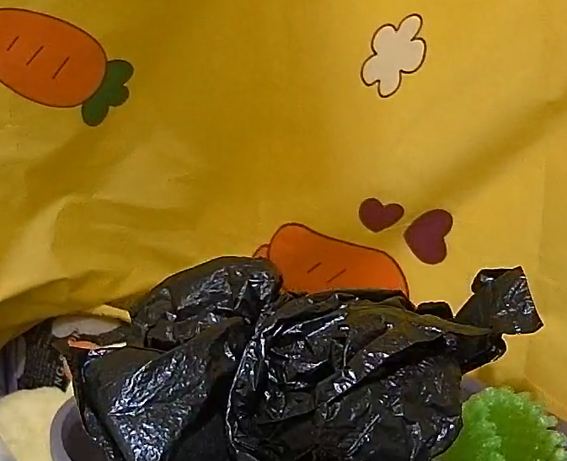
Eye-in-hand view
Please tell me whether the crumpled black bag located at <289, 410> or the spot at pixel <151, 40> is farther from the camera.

My answer is the spot at pixel <151, 40>.

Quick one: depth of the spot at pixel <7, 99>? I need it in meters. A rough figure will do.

0.39 m from the camera.

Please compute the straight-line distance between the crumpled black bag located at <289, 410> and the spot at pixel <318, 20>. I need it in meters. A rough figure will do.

Around 0.41 m, point to point.

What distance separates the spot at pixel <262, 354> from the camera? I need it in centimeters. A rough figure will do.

Roughly 9 cm from the viewpoint.

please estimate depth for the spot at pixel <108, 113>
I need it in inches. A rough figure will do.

Around 18 in.

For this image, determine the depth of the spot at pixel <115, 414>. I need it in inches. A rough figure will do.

Roughly 3 in from the viewpoint.

